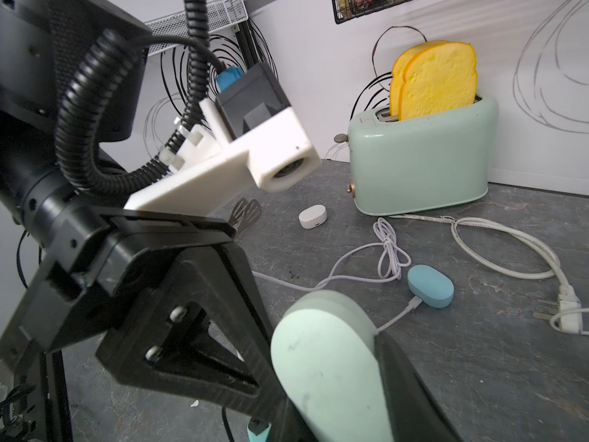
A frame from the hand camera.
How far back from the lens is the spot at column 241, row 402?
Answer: 10.1 centimetres
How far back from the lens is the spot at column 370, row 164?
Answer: 41.2 centimetres
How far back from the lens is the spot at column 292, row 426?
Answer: 7.5 centimetres
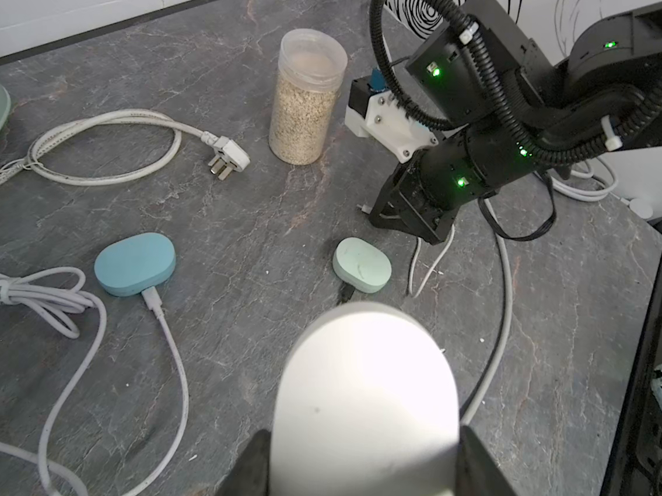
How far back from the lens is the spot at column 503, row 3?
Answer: 57.6 centimetres
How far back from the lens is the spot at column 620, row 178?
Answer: 60.0 centimetres
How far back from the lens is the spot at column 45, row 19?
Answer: 46.0 centimetres
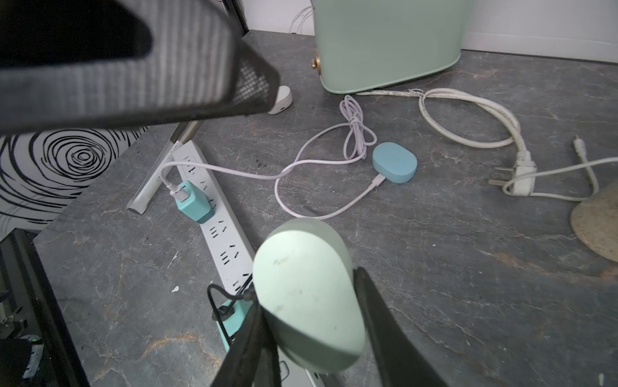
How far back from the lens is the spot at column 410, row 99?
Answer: 38.0 centimetres
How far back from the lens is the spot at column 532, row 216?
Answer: 25.5 centimetres
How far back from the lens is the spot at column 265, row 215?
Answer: 34.3 centimetres
